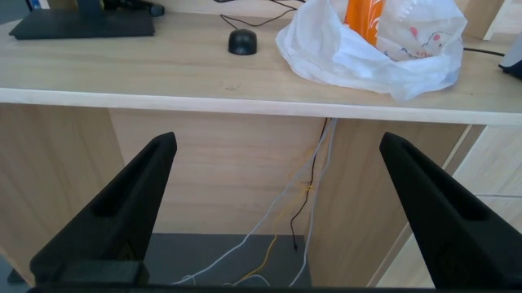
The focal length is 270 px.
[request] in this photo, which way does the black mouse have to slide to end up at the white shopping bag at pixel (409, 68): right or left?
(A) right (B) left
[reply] A
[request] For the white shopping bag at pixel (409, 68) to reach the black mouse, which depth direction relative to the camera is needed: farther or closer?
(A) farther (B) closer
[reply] A
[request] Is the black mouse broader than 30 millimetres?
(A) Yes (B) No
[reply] A
